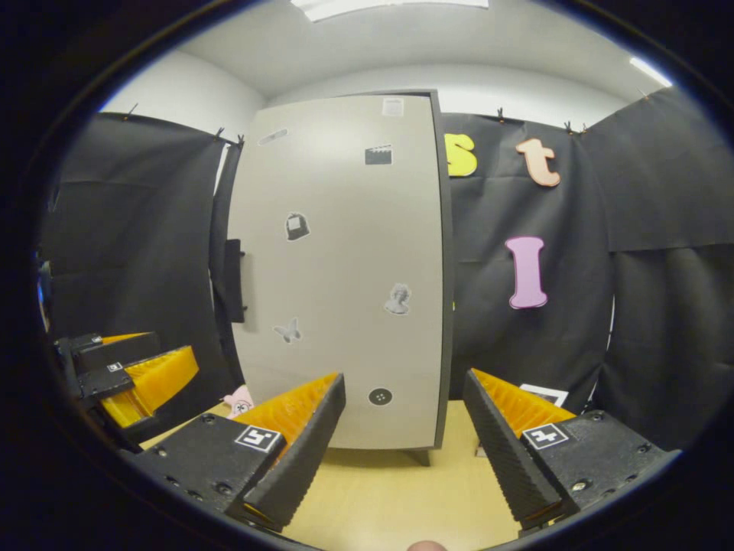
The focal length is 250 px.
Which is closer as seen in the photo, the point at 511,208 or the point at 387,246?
the point at 387,246

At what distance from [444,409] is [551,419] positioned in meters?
0.354

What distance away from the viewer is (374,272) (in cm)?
34.9

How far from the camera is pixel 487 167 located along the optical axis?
0.849m

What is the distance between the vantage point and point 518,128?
2.596 feet

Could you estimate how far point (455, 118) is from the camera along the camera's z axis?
0.882 meters

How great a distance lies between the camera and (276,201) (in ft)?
1.148

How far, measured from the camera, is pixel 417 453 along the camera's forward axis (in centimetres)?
43.8

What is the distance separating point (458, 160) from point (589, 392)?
133.6 cm

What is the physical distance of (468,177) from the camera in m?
0.867

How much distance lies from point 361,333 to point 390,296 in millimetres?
74

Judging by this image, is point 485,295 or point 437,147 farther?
point 485,295

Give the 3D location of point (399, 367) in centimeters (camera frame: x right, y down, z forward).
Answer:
(4.7, 16.1, 35.0)

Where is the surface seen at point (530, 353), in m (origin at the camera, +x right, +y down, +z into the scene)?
(0.598, 0.330, 0.717)

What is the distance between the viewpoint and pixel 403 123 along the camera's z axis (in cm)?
35.3

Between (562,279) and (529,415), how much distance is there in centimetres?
92.1

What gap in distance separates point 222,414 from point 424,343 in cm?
70.0

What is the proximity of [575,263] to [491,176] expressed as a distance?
1.751 feet

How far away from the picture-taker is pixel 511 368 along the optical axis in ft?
2.381

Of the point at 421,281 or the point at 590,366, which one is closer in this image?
the point at 421,281

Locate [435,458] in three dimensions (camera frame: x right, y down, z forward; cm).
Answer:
(14.8, 51.0, 42.2)
